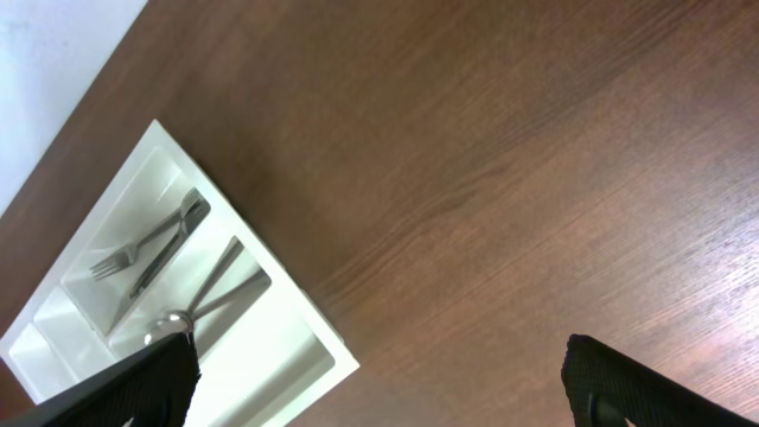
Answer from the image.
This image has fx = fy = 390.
Q: How close are the fingertips to the shiny metal utensil at 196,208, distance-wise? Round it.
A: 41cm
